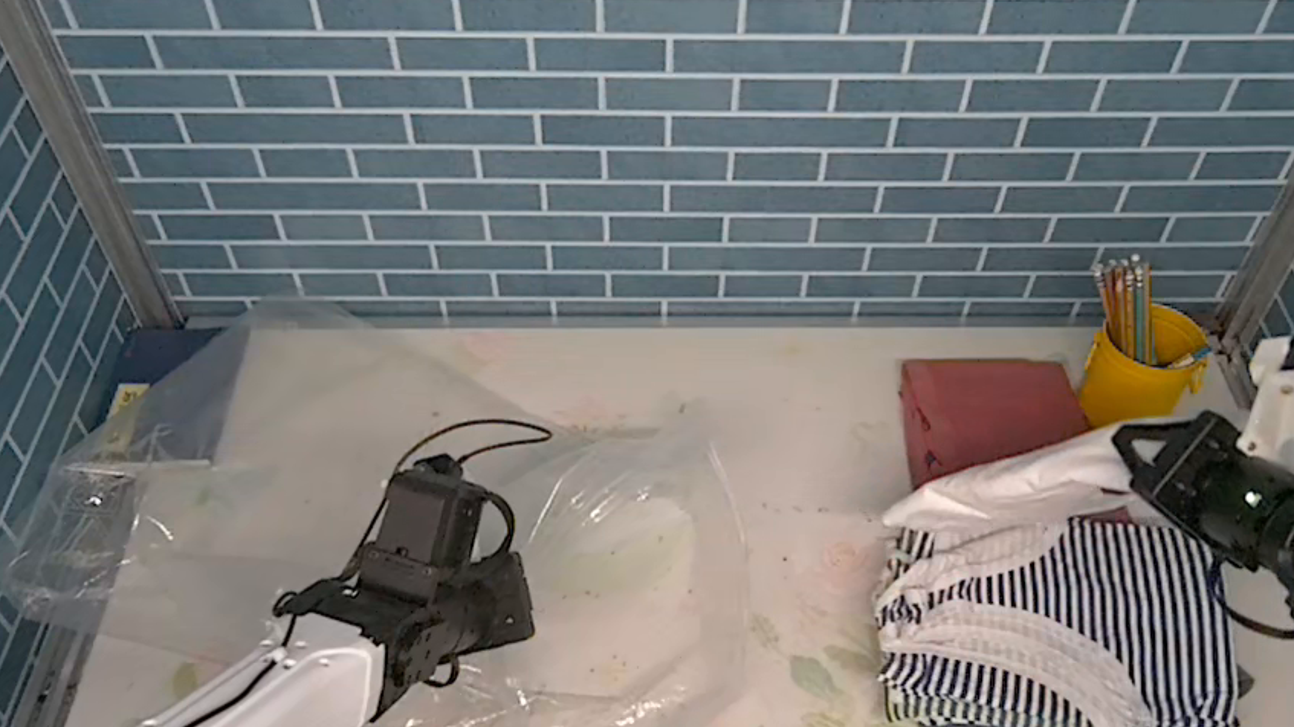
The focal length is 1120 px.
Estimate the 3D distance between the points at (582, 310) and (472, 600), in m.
0.54
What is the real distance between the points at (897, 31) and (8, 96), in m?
0.79
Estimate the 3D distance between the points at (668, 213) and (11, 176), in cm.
60.3
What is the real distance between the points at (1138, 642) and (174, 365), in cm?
93.3
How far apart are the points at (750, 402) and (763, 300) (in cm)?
14.4
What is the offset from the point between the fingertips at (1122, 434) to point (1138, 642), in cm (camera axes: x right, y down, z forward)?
6.1, 16.8, 11.5
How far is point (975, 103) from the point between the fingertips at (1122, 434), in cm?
40.7
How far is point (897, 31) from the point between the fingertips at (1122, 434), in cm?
42.6
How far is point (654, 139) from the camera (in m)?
1.09
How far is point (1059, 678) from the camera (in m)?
0.89
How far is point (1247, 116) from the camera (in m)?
1.07
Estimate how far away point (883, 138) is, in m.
1.09
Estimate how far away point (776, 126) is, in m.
1.07
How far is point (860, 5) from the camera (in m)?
0.98
